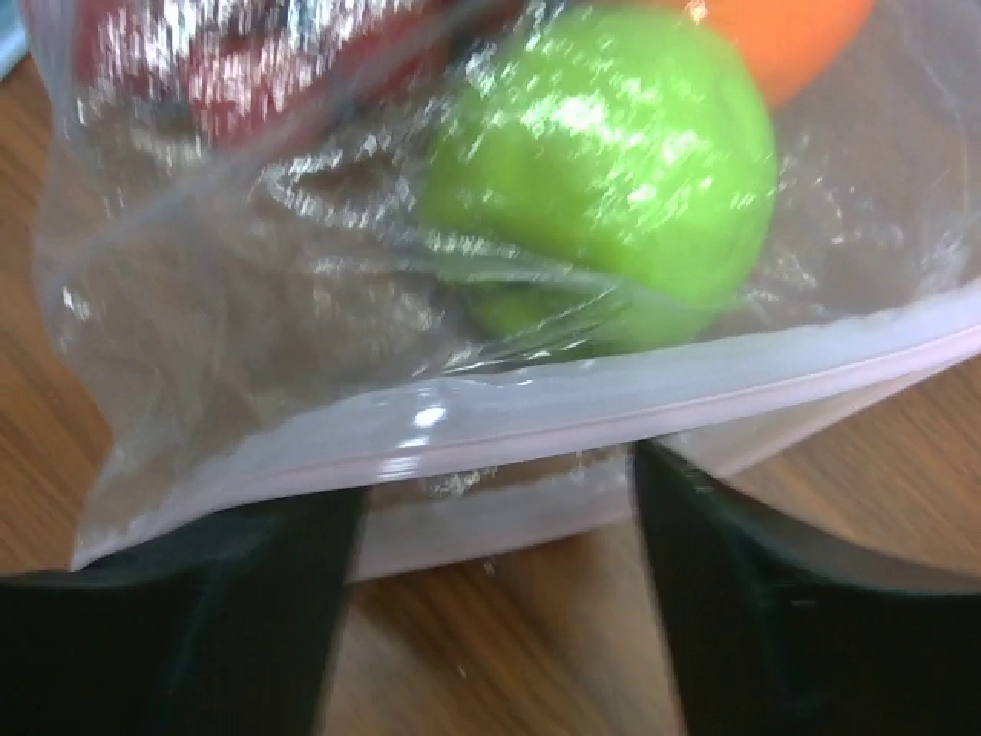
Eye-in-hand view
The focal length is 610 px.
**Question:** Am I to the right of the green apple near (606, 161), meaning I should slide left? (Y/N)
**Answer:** N.

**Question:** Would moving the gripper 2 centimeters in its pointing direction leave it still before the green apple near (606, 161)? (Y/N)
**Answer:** Y.

